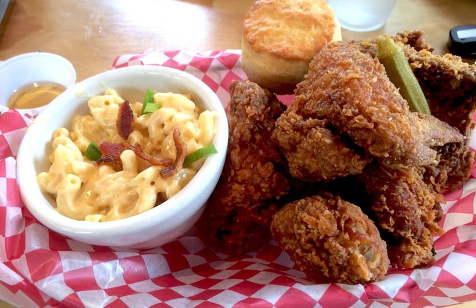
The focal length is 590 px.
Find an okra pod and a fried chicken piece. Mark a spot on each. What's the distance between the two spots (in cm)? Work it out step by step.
Okra pod: at (401, 74), depth ≈ 33.9 cm
Fried chicken piece: at (246, 175), depth ≈ 32.4 cm
Difference in the image plane ≈ 10.6 cm
Depth difference = 33.9 − 32.4 = 1.5 cm
Straight-line distance = √(difference in the image plane² + depth difference²) = √(10.6² + 1.5²) = 10.7 cm
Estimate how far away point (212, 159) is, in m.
0.31
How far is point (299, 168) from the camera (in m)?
0.31
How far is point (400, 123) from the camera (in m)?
0.29
